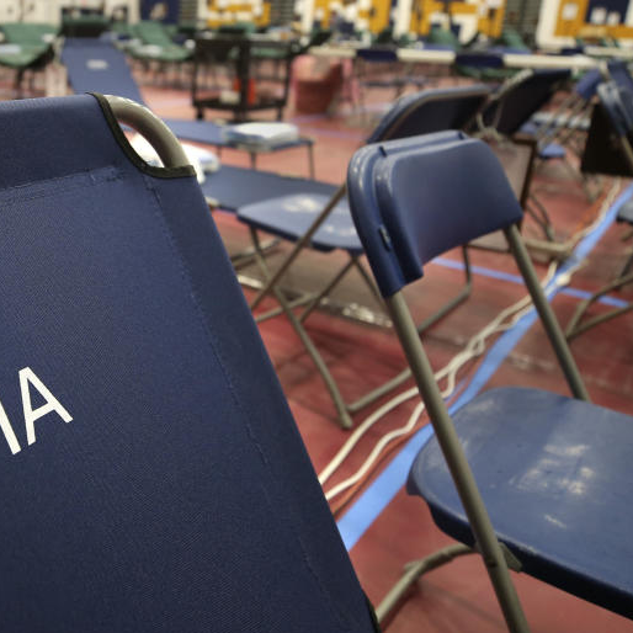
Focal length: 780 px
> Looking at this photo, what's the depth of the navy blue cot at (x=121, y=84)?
roughly 369.0 cm
